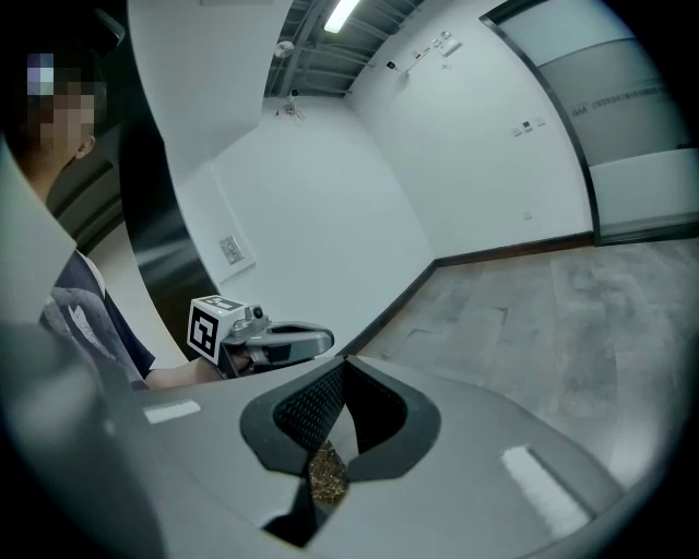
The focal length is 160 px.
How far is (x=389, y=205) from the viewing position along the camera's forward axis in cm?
199.9

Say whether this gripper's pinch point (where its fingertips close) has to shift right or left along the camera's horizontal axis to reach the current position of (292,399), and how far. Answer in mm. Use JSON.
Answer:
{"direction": "left", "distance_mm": 18}

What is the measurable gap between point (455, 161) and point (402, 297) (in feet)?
5.840

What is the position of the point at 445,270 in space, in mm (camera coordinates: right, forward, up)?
(1365, 2145, 58)

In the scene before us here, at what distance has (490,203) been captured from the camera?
144.5cm

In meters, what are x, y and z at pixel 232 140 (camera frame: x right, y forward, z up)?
(-1.178, 1.187, 1.360)

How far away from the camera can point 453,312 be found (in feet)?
4.471

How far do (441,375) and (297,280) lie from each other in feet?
4.360

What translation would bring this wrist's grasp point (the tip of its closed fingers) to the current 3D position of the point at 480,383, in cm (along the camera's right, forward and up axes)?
(76.9, 59.5, -58.2)

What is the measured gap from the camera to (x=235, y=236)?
3.896 ft

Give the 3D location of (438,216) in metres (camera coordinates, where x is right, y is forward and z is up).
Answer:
(1.228, 2.028, 0.786)

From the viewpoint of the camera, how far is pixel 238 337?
17.5cm

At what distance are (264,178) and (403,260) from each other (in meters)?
1.780

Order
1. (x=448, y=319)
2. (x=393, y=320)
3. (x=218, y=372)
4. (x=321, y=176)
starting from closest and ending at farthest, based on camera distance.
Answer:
1. (x=218, y=372)
2. (x=448, y=319)
3. (x=321, y=176)
4. (x=393, y=320)

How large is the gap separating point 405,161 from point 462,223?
1.151m

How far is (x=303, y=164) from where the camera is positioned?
1.517 metres

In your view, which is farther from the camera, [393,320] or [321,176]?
[393,320]

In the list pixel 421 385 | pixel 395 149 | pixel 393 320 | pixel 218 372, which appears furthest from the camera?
pixel 395 149

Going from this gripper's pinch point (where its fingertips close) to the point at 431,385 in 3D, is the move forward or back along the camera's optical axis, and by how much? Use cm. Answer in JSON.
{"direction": "back", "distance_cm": 3.9}

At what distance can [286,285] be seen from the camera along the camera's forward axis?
1368 mm

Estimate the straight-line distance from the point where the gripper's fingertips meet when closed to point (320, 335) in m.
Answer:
0.101

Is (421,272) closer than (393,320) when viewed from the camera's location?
No

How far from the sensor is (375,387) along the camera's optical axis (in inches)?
3.10

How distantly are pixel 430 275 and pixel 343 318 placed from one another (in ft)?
4.748

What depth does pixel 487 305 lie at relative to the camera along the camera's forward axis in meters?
1.177

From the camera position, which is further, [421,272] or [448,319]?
[421,272]

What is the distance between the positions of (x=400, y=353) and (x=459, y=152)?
2.247m
